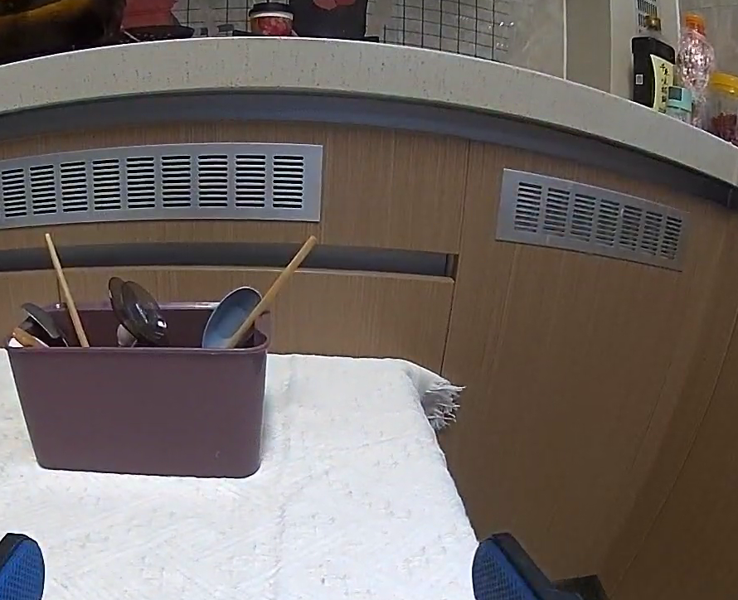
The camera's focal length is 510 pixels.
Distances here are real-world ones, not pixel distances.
* **direct distance point (420, 287)–point (628, 370):** 0.33 m
* **measured depth of point (665, 159):** 0.53 m
* **further back: point (368, 515) or point (218, 57):** Point (218, 57)
* **camera-to-point (628, 370) distance:** 0.64 m
* **which farther point (172, 379) or point (420, 287):** Point (420, 287)
* **d(point (368, 515), point (172, 379)):** 0.16 m
* **viewer distance to point (323, 53):** 0.45 m
